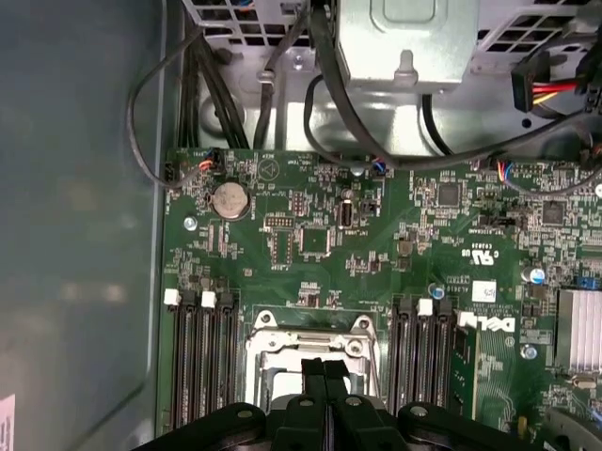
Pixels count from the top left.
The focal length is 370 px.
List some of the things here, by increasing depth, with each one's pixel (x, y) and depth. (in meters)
1. black cable: [321, 35], 0.139 m
2. black power connector: [536, 69], 0.166 m
3. black cable: [299, 26], 0.189 m
4. black cable: [578, 38], 0.189 m
5. black cable: [505, 147], 0.194 m
6. black cable: [597, 172], 0.195 m
7. silver metal heatsink: [579, 329], 0.197 m
8. black memory slot: [443, 327], 0.203 m
9. black memory slot: [426, 333], 0.205 m
10. black memory slot: [403, 343], 0.207 m
11. green computer motherboard: [458, 290], 0.209 m
12. black memory slot: [229, 316], 0.211 m
13. black cable: [426, 100], 0.213 m
14. black memory slot: [178, 420], 0.213 m
15. black memory slot: [213, 357], 0.213 m
16. black memory slot: [204, 363], 0.215 m
17. black cable: [204, 51], 0.217 m
18. black cable: [308, 102], 0.220 m

